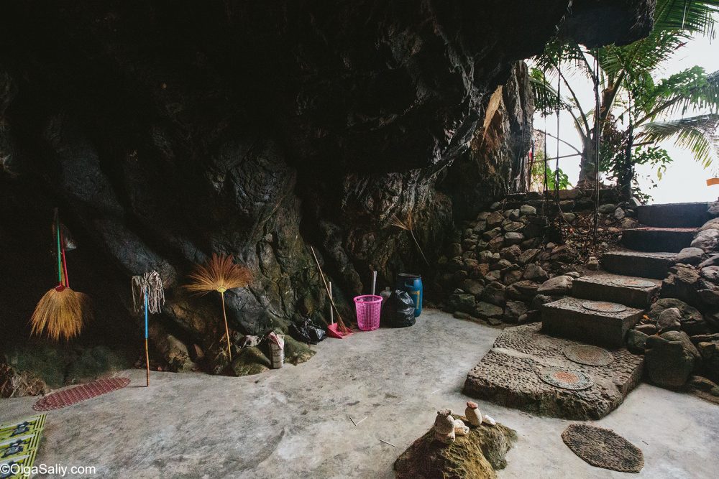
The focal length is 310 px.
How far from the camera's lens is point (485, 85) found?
133 inches

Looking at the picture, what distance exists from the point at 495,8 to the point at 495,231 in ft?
12.9

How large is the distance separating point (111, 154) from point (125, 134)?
10.5 inches

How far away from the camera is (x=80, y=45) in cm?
237

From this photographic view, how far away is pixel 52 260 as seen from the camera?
3.16 metres

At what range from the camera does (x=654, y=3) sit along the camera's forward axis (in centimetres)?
315

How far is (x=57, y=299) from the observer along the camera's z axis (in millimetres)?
2918

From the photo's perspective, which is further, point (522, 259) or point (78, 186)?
point (522, 259)

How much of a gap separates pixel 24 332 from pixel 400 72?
436 cm

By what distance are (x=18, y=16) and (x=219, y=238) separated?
2253 mm

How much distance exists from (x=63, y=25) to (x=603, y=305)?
224 inches

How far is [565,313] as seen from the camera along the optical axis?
3.56 metres

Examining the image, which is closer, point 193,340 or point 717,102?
point 193,340

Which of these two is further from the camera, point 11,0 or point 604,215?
point 604,215

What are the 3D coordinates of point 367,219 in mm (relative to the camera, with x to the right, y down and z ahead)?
(115, -308, 4781)

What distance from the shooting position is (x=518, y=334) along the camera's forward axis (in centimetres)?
377

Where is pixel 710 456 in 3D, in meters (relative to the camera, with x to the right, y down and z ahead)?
(2.22, 1.37, 1.97)

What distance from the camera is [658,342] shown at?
2871 mm

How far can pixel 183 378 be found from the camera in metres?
3.16

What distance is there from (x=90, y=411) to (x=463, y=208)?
240 inches

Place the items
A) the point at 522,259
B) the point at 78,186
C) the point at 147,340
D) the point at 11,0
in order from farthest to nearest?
the point at 522,259, the point at 147,340, the point at 78,186, the point at 11,0

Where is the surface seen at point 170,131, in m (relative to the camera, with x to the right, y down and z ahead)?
(-1.79, -1.03, 2.95)

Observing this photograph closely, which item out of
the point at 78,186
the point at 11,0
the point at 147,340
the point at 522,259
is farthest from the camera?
the point at 522,259
